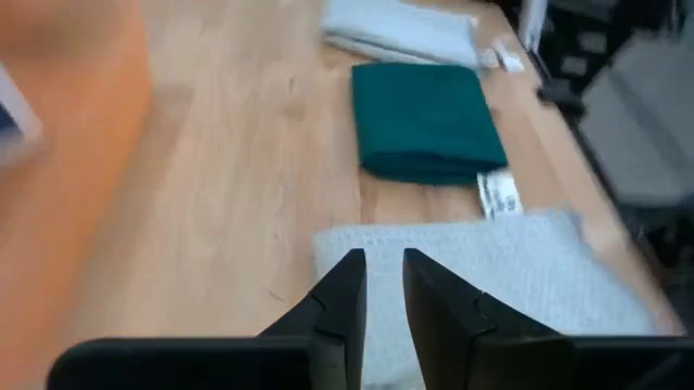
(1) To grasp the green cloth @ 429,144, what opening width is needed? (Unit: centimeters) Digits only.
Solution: 11.7
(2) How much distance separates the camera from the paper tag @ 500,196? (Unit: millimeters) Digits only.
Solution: 283
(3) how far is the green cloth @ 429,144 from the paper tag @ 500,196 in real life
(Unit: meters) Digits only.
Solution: 0.074
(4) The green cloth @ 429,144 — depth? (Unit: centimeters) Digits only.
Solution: 26.7
